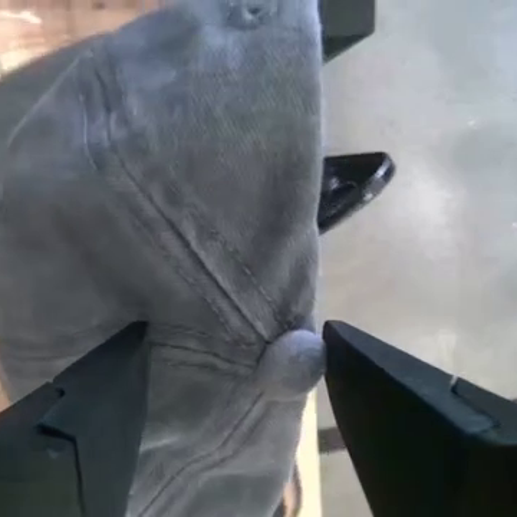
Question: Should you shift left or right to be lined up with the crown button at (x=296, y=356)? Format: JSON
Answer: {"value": "right"}

